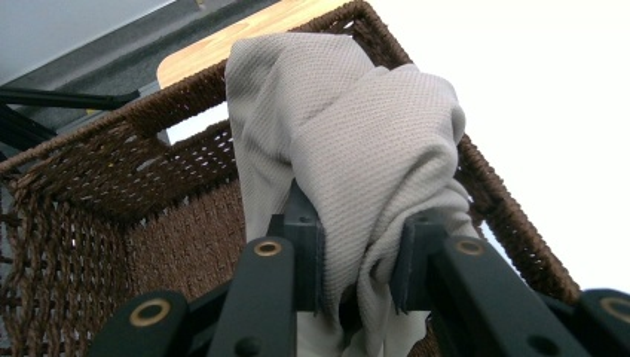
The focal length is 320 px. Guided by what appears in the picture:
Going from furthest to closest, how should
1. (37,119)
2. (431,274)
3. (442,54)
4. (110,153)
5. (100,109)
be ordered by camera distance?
(37,119) > (100,109) > (442,54) > (110,153) > (431,274)

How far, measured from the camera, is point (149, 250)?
11.19 inches

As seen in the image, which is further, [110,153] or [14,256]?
[110,153]

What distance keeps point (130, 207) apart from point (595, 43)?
0.451 m

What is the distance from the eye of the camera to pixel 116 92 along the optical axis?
1.199 meters

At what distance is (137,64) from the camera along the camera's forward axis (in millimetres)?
1231

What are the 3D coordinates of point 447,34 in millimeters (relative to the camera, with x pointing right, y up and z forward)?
(136, 148, 330)

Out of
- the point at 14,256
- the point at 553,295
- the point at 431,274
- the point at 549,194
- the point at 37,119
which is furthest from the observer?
the point at 37,119

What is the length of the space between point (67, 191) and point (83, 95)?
1.069m

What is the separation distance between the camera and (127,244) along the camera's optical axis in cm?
28.7

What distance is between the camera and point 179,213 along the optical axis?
0.294 meters

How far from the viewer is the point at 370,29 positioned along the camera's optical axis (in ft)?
0.667

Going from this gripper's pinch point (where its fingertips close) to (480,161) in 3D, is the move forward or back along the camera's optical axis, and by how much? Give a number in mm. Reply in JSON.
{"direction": "forward", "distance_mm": 42}

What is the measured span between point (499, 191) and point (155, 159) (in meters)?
0.232

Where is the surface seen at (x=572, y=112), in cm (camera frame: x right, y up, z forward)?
(22.6, 5.8, 28.1)

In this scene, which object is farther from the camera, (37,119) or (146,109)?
(37,119)

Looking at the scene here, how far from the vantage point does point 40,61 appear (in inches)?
46.53

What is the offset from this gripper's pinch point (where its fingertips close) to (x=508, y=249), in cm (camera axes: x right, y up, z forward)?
(8.4, -2.7, 4.1)

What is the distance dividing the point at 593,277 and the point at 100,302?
14.09 inches

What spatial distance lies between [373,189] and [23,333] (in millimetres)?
212

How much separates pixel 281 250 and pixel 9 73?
5.269 feet

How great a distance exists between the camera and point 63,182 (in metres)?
0.223

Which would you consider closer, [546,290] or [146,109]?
[546,290]

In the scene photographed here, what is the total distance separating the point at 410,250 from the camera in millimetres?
78

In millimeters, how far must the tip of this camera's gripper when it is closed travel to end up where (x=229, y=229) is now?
190

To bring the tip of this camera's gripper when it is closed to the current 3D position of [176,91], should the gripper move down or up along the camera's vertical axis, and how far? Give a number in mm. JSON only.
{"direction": "up", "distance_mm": 62}

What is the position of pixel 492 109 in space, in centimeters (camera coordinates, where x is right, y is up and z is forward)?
(16.2, 6.3, 29.4)
